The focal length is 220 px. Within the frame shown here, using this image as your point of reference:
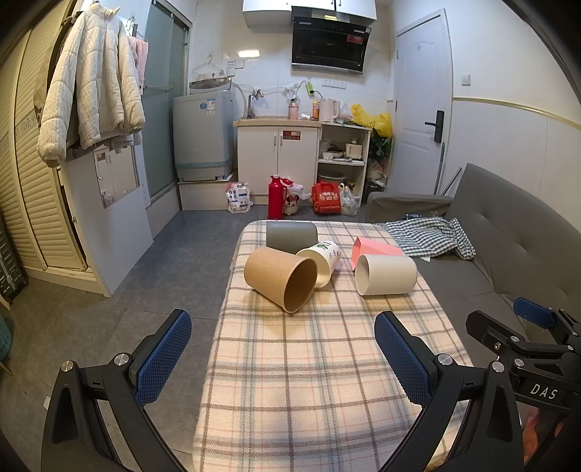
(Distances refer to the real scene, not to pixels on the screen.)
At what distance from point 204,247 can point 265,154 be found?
0.990 m

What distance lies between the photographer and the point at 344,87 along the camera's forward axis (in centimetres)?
181.4

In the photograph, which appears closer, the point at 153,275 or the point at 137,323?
the point at 137,323

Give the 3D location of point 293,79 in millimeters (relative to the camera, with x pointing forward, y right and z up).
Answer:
(1793, 120, 1718)

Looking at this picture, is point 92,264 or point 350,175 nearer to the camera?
point 92,264

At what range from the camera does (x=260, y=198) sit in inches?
81.43

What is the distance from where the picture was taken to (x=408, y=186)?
171.2 centimetres

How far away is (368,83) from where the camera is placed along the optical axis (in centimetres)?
175.9

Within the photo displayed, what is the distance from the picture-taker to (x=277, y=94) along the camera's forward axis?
188.3 centimetres

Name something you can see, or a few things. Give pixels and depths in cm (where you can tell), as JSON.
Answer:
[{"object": "plain white cup", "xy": [385, 274], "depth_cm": 33.8}, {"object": "grey cup", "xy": [291, 236], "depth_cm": 44.0}, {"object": "brown paper cup", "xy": [280, 278], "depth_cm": 30.3}, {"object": "pink box", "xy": [374, 251]}, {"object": "plaid-covered table", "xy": [309, 363], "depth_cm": 26.5}]

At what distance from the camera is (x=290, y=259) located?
31.9cm

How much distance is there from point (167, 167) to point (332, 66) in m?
1.868

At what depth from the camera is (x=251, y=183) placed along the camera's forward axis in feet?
6.540

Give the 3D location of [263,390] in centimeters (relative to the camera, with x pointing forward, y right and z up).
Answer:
(23.0, -2.2, -17.0)

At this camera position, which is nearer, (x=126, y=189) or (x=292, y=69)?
(x=126, y=189)

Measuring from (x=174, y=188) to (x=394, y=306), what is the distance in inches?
79.24

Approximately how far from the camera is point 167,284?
1.121 metres

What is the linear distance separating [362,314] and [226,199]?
1.826 meters
